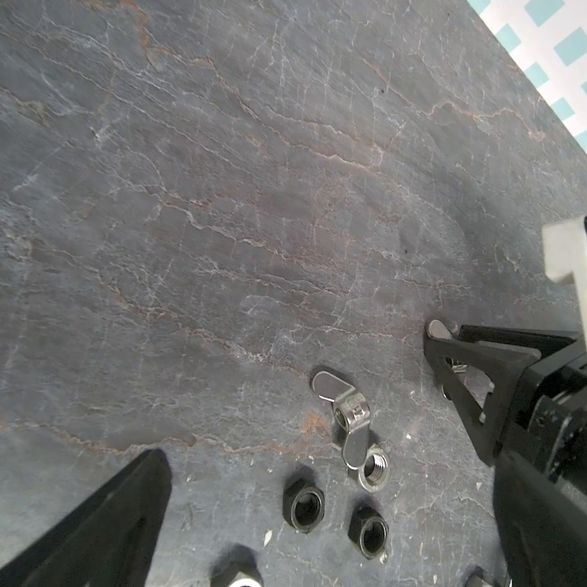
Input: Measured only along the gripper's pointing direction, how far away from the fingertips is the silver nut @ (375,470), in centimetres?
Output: 7.7cm
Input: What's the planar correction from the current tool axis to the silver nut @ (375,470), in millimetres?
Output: Right 32mm, then down 107mm
